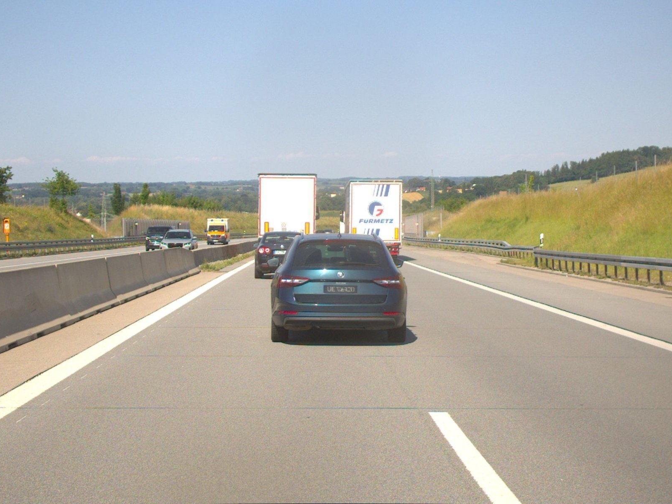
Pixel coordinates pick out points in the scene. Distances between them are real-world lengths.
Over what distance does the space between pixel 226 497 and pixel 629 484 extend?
2444 millimetres

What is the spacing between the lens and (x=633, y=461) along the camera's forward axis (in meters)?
9.56

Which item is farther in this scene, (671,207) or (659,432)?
(671,207)

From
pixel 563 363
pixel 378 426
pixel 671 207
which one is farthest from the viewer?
pixel 671 207

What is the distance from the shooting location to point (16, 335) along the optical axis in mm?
18621

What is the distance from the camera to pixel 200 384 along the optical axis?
14.1m

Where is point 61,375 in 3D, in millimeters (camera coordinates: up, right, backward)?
(-1274, -2850, -14954)

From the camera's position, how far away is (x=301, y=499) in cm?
805

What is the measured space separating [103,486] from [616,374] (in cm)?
808

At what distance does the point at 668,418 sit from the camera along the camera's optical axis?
11805mm

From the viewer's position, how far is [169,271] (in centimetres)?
3884

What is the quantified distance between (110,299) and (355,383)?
13.8m

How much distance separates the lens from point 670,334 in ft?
69.4

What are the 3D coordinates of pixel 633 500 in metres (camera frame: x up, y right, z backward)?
(-1.39, 1.67, -8.11)

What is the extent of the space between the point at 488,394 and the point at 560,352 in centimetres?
463

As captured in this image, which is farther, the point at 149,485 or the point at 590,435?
the point at 590,435

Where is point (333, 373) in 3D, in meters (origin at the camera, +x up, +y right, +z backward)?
(-1.28, -0.03, -15.34)

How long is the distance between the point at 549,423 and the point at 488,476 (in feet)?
8.60

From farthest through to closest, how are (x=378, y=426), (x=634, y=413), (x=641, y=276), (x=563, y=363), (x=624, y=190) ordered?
(x=624, y=190), (x=641, y=276), (x=563, y=363), (x=634, y=413), (x=378, y=426)

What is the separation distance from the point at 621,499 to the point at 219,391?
6.04 m

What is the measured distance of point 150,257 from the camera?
35148mm

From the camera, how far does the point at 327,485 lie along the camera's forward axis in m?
8.63
